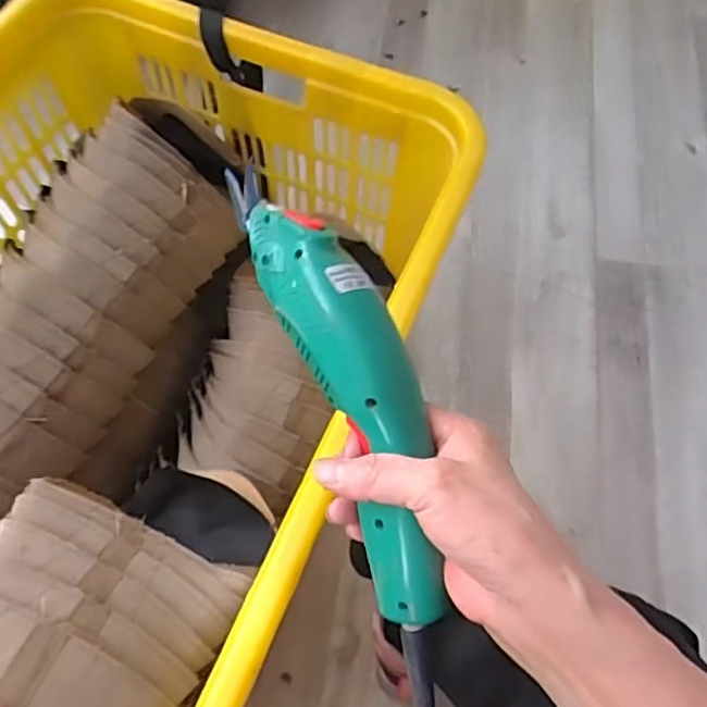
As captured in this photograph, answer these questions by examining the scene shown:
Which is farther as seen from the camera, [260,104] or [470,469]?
[260,104]

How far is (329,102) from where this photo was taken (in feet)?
2.287

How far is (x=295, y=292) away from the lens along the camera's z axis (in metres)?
0.314

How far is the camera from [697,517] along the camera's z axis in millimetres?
843

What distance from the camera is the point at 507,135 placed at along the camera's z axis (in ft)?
3.932

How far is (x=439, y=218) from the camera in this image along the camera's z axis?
0.556 meters

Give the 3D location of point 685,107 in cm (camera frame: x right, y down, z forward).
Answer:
(63.3, -46.9, 124.3)

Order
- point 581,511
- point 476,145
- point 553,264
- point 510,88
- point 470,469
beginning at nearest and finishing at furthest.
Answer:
point 470,469 → point 476,145 → point 581,511 → point 553,264 → point 510,88

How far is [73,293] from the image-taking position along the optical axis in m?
0.630

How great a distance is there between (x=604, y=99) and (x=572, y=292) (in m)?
0.449

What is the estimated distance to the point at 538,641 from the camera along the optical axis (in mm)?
270

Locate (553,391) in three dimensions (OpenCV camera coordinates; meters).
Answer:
(0.284, 0.053, 0.929)

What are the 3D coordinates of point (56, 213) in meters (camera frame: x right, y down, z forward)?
(-0.309, -0.145, 0.677)

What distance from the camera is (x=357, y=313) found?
310 millimetres

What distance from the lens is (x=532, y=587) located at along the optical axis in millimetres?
263

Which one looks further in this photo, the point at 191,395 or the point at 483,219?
the point at 483,219

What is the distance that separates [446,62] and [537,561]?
121.7 centimetres

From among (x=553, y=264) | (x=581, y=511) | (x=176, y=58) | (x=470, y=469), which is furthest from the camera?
(x=553, y=264)

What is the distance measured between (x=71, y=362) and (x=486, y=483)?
1.558ft

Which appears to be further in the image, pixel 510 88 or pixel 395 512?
pixel 510 88

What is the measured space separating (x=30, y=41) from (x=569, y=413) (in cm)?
79.3

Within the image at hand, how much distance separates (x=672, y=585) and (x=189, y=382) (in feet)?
2.104

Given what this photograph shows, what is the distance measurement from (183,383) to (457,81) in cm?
84.0
